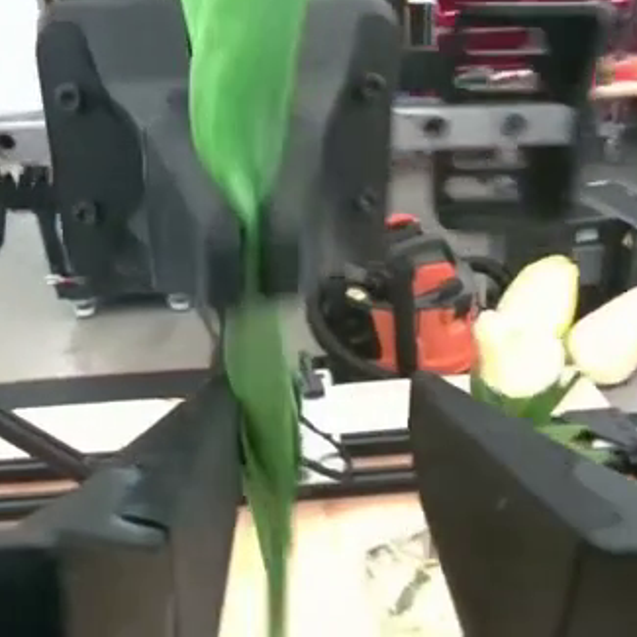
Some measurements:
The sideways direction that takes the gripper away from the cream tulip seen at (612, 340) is left.
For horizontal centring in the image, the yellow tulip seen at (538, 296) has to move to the left.
